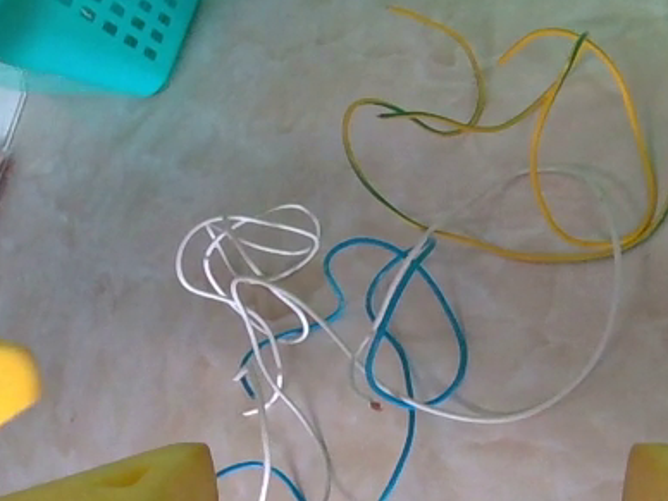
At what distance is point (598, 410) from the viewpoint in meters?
0.177

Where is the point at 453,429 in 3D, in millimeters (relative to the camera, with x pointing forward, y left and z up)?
(207, -37, -55)

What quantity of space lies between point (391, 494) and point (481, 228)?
3.53 inches

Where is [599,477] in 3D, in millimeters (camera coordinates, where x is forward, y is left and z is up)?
(172, -70, -60)

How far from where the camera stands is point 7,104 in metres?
0.537

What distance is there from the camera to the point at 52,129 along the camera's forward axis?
49.2cm

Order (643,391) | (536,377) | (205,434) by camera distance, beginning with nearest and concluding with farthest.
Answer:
(643,391), (536,377), (205,434)

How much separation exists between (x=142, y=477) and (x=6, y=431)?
0.365m

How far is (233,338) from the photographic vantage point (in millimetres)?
292

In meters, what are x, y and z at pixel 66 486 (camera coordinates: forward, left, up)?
(0.082, 0.030, -0.027)

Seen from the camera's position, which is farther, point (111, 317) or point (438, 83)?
point (111, 317)

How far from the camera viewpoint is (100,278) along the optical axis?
38.3cm

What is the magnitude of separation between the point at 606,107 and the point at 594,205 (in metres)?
0.032

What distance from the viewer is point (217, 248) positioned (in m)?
0.318

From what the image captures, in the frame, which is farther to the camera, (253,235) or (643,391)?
(253,235)

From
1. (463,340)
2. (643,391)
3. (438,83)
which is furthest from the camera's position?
(438,83)

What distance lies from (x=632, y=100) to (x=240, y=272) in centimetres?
17.7

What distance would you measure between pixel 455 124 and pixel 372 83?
0.172ft

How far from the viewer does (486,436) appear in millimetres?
199

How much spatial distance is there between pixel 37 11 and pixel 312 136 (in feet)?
0.466

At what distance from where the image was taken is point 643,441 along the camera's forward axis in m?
0.169

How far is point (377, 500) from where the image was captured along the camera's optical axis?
216 mm
